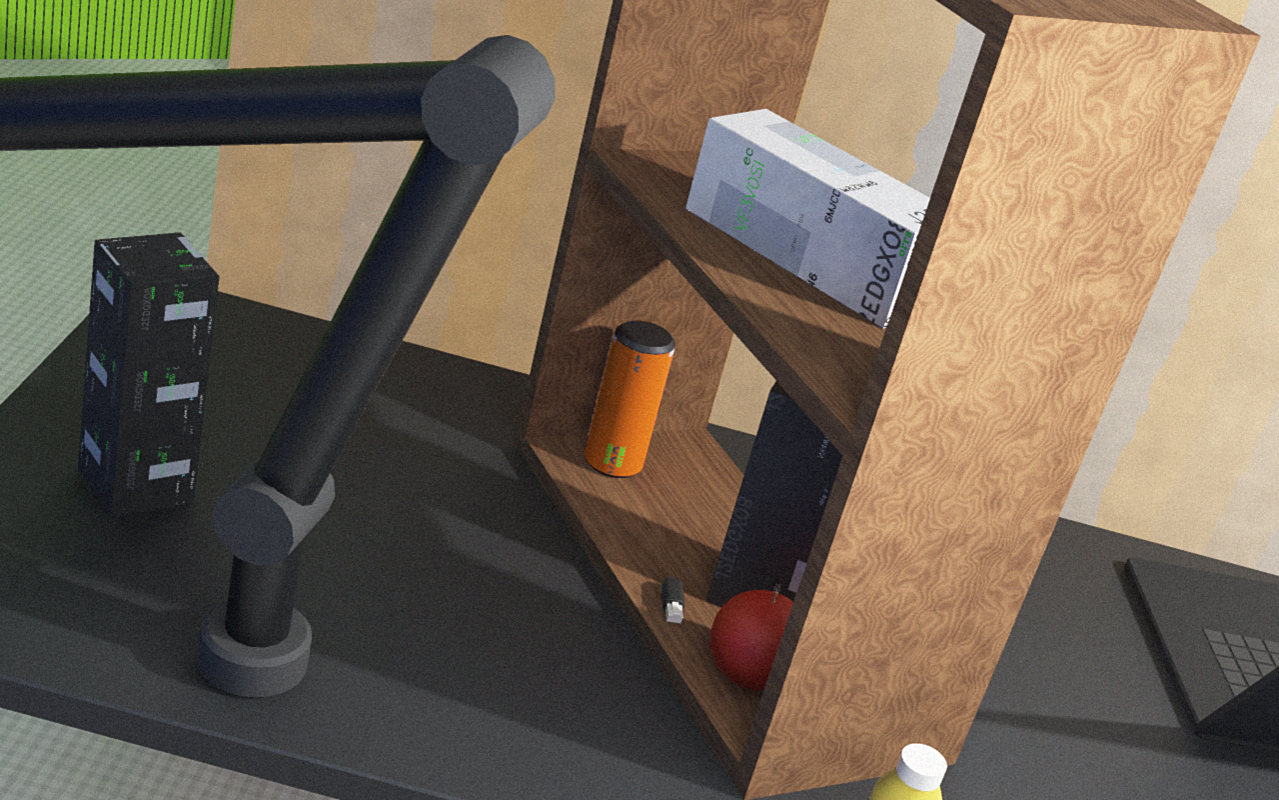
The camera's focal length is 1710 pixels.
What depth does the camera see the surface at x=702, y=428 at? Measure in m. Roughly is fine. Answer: Roughly 1.6 m
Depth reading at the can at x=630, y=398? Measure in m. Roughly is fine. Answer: Roughly 1.5 m
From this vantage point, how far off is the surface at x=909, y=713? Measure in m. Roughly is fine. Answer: Roughly 1.2 m
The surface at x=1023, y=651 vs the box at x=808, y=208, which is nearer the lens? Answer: The box at x=808, y=208
